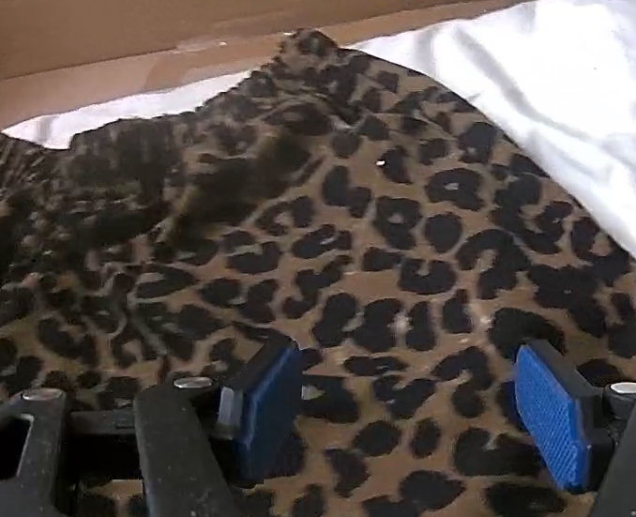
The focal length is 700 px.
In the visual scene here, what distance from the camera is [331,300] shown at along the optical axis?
26.7cm

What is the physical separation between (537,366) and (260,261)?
18.9 cm

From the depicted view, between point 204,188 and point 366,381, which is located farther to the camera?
point 204,188

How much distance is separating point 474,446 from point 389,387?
0.039m

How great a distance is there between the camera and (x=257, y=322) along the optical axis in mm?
274

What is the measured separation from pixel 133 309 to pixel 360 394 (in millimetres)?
112

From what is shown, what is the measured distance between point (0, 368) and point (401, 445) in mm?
182

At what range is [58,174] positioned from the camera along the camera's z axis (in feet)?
1.253

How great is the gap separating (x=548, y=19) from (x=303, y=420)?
9.37 inches

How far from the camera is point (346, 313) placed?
260mm

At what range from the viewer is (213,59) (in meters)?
0.521

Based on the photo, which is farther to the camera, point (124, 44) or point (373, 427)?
point (124, 44)

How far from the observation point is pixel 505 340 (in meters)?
0.211

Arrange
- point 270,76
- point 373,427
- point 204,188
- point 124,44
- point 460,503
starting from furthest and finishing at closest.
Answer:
point 124,44 → point 270,76 → point 204,188 → point 373,427 → point 460,503

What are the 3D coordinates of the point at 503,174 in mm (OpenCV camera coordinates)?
(69, -31, 255)

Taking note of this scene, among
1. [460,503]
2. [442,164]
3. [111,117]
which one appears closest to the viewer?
[460,503]

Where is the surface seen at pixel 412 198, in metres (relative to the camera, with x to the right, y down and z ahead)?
(0.037, -0.024, 0.273)

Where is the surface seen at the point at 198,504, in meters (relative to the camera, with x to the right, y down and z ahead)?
(-0.013, 0.026, 0.070)

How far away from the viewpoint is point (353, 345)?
0.817ft

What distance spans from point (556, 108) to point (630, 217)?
2.92 inches

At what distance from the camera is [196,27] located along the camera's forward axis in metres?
0.544

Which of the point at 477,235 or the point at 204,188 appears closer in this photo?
the point at 477,235

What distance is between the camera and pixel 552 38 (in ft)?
1.050
